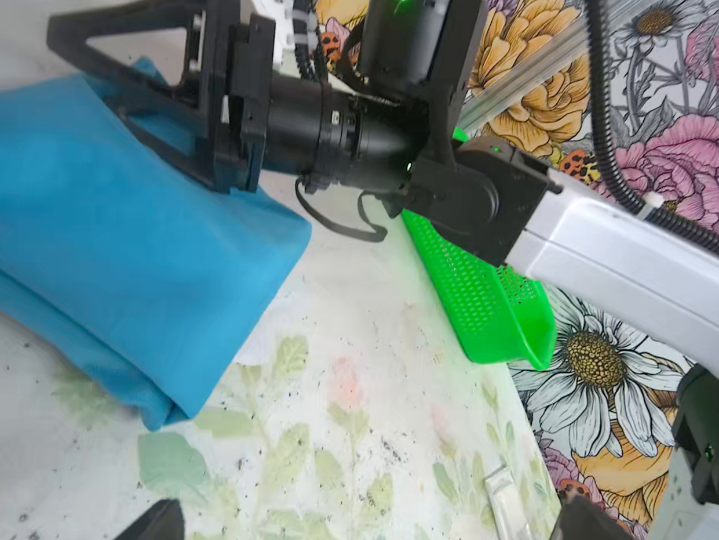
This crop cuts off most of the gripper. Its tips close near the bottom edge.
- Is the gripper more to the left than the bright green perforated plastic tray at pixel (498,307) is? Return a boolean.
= True
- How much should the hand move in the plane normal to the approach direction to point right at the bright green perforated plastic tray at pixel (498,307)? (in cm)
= right by 16.0; down by 14.9
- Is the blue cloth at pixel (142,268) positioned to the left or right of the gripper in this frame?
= left
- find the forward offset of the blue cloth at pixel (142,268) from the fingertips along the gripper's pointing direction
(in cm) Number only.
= 13.5
